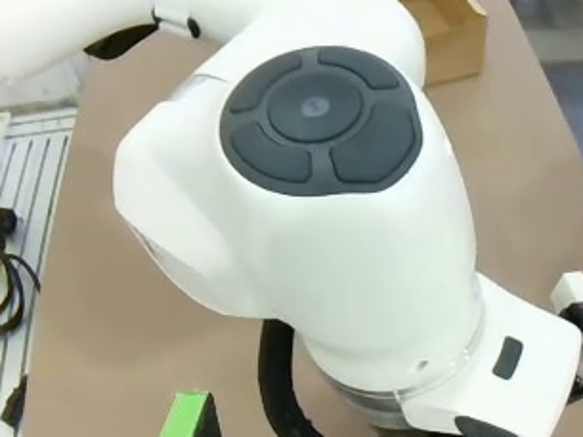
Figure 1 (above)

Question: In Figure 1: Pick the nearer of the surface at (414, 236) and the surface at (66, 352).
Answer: the surface at (414, 236)

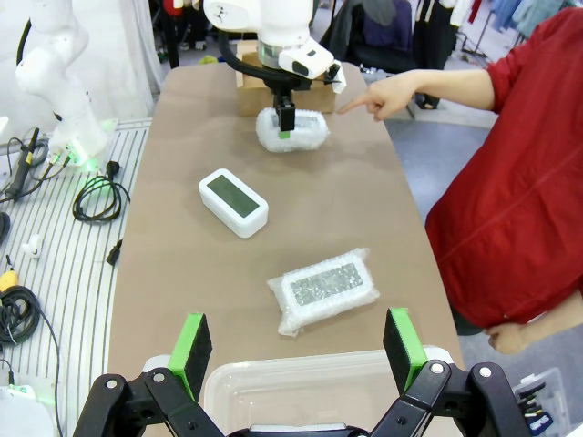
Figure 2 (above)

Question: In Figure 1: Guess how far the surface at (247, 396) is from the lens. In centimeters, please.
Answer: 59.7 cm

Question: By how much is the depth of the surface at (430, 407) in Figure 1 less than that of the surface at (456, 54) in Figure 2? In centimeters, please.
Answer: 282.6 cm

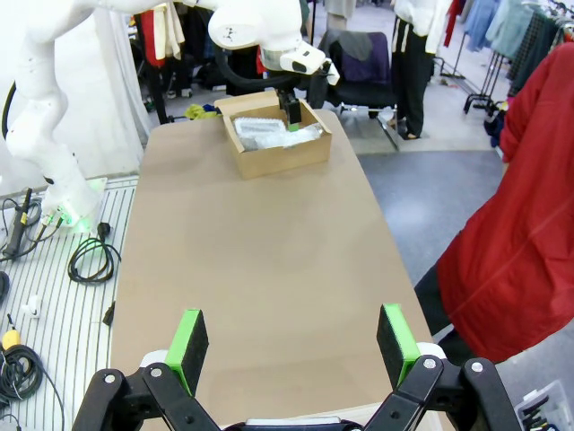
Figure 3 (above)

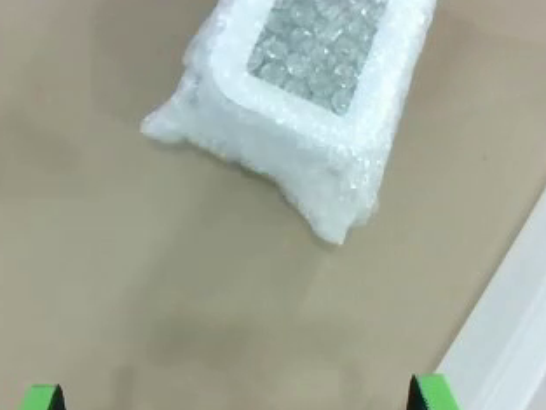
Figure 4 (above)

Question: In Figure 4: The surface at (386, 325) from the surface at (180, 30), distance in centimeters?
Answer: 16.1 cm

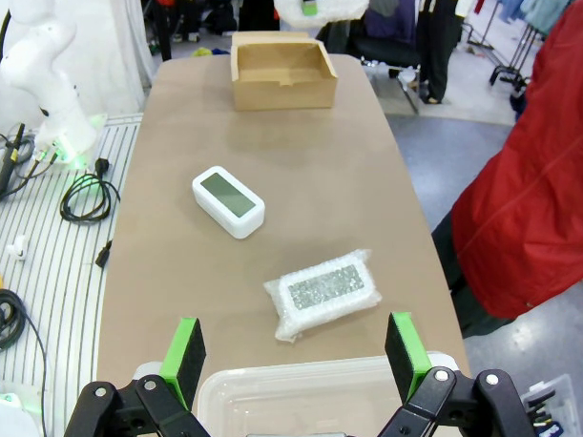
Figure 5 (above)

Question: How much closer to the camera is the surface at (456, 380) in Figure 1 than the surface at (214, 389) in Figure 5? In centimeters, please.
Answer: 6.9 cm

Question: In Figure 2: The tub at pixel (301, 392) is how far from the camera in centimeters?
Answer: 45.8 cm

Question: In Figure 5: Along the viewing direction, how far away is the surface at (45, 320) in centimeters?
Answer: 60.3 cm

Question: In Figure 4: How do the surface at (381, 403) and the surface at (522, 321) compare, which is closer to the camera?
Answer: the surface at (522, 321)

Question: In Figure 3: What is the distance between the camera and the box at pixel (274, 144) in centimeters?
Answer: 78.6 cm

